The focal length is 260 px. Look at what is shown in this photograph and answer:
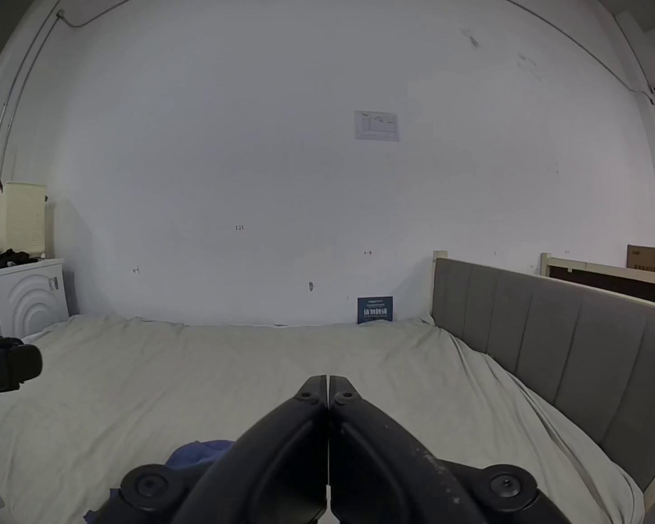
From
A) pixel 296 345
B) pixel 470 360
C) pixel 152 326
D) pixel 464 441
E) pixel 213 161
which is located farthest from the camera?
pixel 213 161

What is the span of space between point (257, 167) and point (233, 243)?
15.18 inches

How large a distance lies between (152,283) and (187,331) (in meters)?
0.406

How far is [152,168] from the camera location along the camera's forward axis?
111.1 centimetres

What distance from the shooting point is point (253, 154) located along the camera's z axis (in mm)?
1140

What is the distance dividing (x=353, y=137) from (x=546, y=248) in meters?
1.414

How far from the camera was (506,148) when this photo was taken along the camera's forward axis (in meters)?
1.196

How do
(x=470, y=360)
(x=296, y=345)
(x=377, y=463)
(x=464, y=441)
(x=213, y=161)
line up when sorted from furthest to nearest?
(x=213, y=161)
(x=296, y=345)
(x=470, y=360)
(x=464, y=441)
(x=377, y=463)

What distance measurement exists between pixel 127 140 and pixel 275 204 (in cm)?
102.5

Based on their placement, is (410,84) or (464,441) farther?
(410,84)

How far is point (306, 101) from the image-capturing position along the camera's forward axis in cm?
112.5

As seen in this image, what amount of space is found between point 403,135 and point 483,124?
55.4 centimetres

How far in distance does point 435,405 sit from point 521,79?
6.847ft

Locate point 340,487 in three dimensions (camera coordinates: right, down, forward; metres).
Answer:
(0.005, 0.089, 0.075)

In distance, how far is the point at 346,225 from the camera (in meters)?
1.196

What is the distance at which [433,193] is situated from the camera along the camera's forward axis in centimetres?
120.2

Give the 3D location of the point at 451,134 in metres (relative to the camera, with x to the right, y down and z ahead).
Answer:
(0.673, -0.701, 1.176)

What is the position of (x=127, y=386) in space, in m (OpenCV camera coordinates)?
(-0.569, 0.348, 0.522)

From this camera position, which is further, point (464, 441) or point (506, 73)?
point (506, 73)

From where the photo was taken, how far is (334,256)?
47.50 inches

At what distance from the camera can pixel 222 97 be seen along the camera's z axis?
3.594 ft

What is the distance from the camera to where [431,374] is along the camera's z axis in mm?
645

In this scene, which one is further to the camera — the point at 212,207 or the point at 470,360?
the point at 212,207
